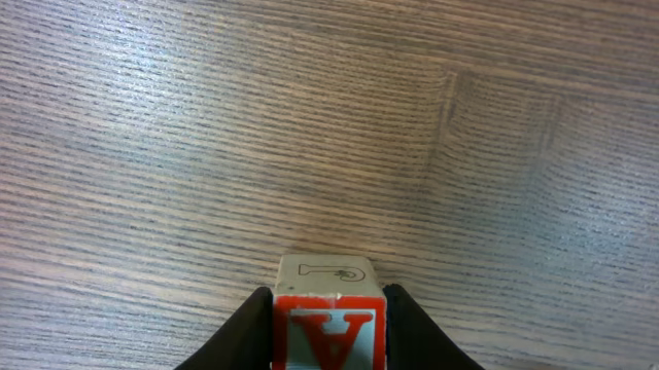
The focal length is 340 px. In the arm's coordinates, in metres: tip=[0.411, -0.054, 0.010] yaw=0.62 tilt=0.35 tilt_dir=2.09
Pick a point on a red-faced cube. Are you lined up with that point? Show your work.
Red-faced cube: pixel (331, 301)
Where the gripper would land: (327, 303)
Error right in the image ≈ 0.001 m
Error up in the image ≈ 0.007 m
Image right, in the arm's axes = (cos(yaw), sin(yaw)) = (cos(0.62), sin(0.62)) = (0.814, 0.581)
Image up, in the arm's axes = (-sin(yaw), cos(yaw)) = (-0.581, 0.814)
Move = error right × image right + error up × image up = 0.001 × (0.814, 0.581) + 0.007 × (-0.581, 0.814) = (-0.003, 0.006) m
Target = tip + move = (0.411, -0.054) + (-0.003, 0.006) = (0.408, -0.048) m
Length of the move = √((-0.003)² + 0.006²) = 0.007 m
Lined up (within 0.02 m)? 0.007 < 0.02, so yes
